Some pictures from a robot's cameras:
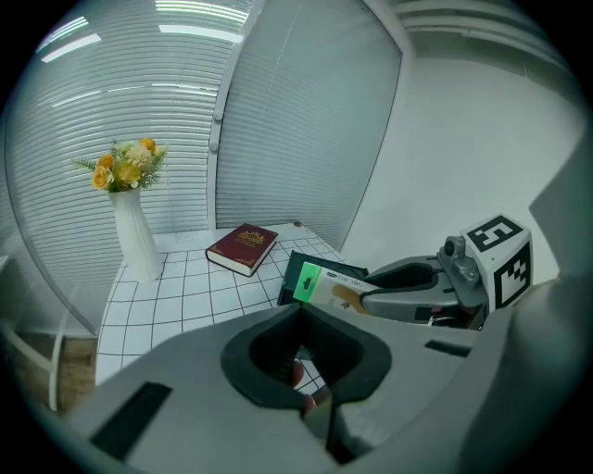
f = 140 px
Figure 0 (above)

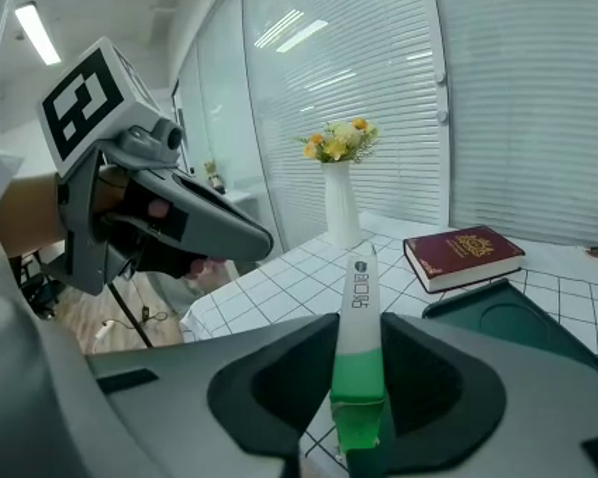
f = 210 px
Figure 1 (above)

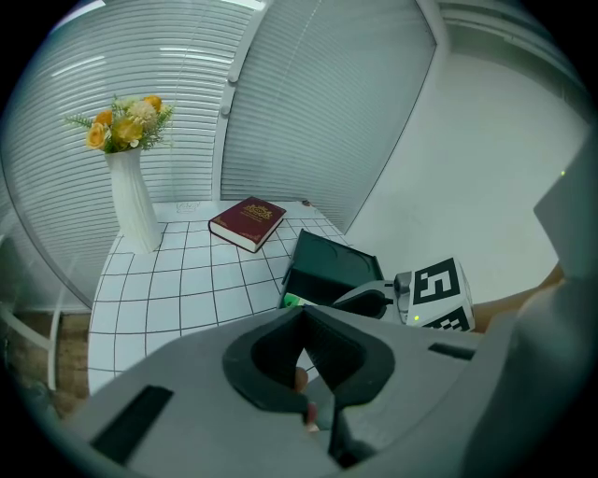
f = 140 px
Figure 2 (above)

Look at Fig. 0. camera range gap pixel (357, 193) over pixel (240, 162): 0.54 metres
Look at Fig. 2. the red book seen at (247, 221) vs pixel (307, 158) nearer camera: the red book seen at (247, 221)
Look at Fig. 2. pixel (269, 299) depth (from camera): 0.28 metres
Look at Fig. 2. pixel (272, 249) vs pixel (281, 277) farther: pixel (272, 249)
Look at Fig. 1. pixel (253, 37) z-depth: 0.93 metres
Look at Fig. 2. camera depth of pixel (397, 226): 0.92 metres
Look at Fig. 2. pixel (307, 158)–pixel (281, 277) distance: 0.56 metres
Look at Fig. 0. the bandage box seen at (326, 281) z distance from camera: 0.16 metres
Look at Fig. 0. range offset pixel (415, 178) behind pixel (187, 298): 0.48 metres
